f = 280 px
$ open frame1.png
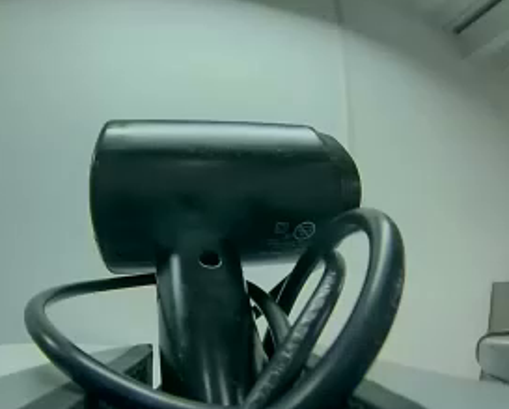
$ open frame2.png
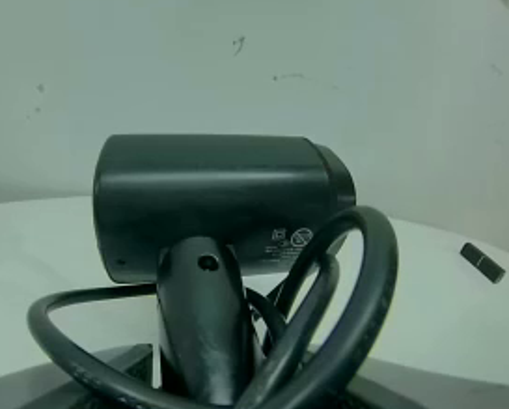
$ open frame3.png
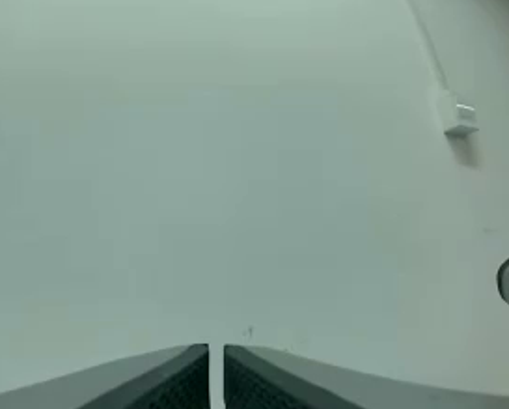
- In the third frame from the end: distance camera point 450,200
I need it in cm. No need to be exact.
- 133 cm
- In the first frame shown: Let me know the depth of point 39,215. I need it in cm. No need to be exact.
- 80 cm
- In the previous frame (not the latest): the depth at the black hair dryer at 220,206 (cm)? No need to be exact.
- 11 cm
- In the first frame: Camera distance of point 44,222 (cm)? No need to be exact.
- 80 cm
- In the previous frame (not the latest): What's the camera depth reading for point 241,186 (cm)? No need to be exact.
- 12 cm
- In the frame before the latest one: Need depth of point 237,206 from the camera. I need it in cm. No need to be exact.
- 12 cm
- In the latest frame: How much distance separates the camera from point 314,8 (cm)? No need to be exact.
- 54 cm
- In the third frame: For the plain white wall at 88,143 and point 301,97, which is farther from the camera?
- point 301,97
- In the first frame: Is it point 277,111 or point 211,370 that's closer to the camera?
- point 211,370
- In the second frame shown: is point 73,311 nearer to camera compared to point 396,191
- yes
